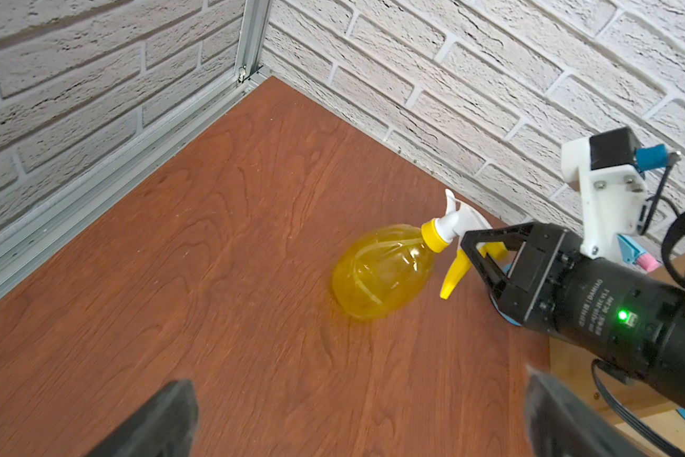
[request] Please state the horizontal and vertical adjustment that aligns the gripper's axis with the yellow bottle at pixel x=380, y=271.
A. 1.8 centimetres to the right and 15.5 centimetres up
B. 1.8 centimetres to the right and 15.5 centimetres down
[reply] B. 1.8 centimetres to the right and 15.5 centimetres down
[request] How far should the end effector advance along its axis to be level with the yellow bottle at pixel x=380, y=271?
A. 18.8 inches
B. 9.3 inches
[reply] B. 9.3 inches
